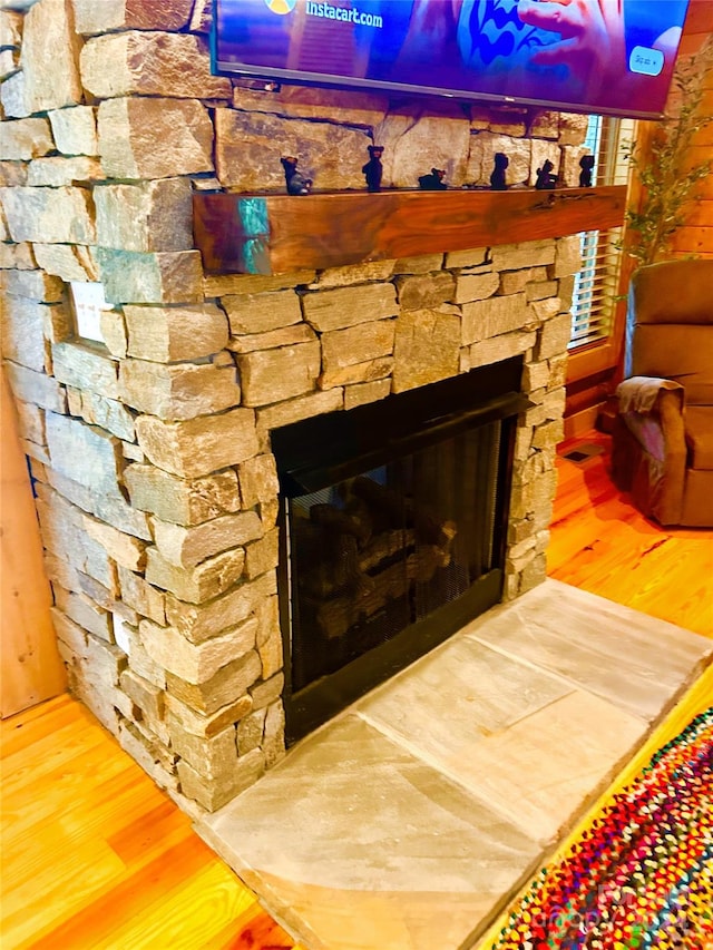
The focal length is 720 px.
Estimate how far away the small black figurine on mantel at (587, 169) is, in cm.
221.3
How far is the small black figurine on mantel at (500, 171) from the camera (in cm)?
189.9
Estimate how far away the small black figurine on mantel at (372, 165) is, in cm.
158.4
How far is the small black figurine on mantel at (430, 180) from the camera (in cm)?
172.1
